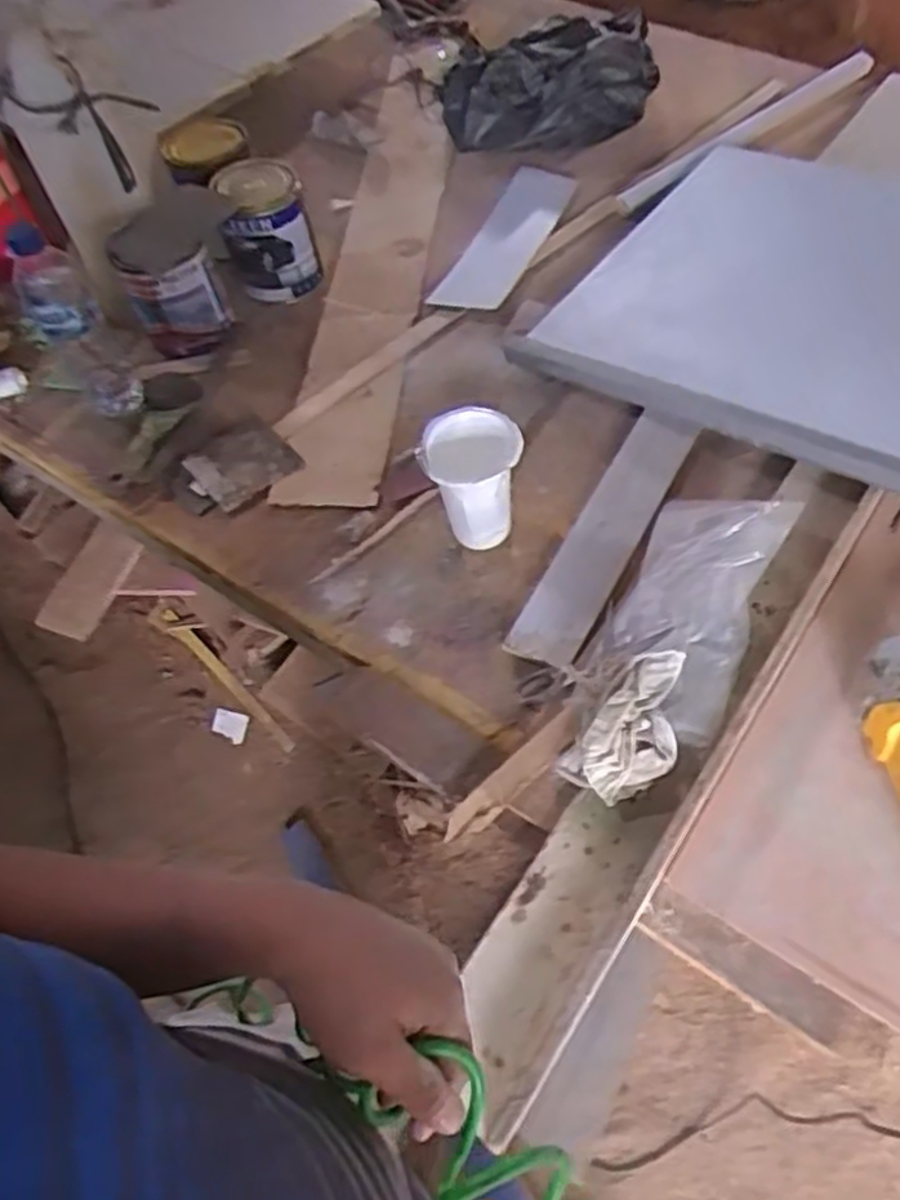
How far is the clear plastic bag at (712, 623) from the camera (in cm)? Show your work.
Endpoints: (775, 501), (682, 747)
Physical size ≈ 24.5 cm
Size in the image = √((775 - 682)² + (747 - 501)²) = 263 px
Focal length ≈ 860 px
Depth = focal length · physical size / size in the image = 860 · 24.5 / 263 = 80.1 cm
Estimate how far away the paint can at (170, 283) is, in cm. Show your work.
Endpoints: (173, 188), (173, 359)
Physical size ≈ 20.2 cm
Size in the image = 359 - 188 = 171 px
Depth = focal length · physical size / size in the image = 860 · 20.2 / 171 = 101.6 cm
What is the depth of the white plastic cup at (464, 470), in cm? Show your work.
Endpoints: (472, 406), (472, 551)
Physical size ≈ 14.0 cm
Size in the image = 551 - 406 = 145 px
Depth = focal length · physical size / size in the image = 860 · 14.0 / 145 = 83.0 cm
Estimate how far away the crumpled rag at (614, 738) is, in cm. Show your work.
Endpoints: (683, 652), (588, 790)
Physical size ≈ 14.0 cm
Size in the image = √((683 - 588)² + (790 - 652)²) = 168 px
Depth = focal length · physical size / size in the image = 860 · 14.0 / 168 = 71.7 cm
